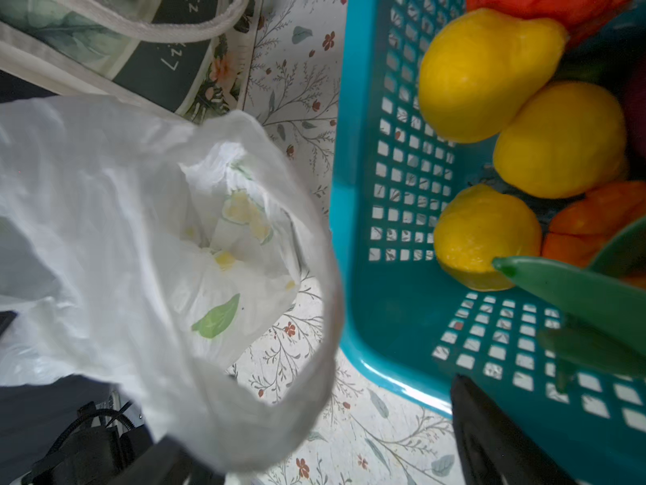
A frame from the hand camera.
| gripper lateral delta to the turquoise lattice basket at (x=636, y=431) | 9.0 centimeters right |
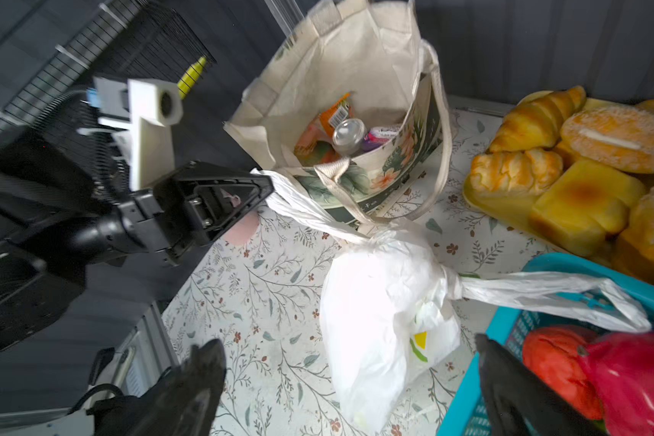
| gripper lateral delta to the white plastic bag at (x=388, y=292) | 3.0 centimeters right |
